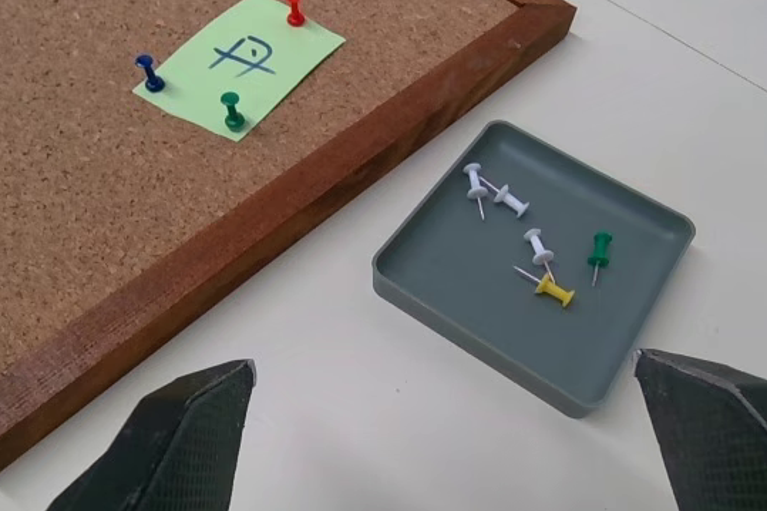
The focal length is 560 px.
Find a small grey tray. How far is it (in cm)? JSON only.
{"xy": [443, 268], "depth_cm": 20.0}
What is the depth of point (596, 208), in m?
0.218
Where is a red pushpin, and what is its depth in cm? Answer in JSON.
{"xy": [296, 19], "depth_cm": 24.1}
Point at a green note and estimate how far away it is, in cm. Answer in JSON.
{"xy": [249, 51], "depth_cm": 23.4}
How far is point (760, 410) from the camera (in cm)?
7.1
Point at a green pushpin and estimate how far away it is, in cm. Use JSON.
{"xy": [234, 118], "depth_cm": 21.2}
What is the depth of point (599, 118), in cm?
24.1
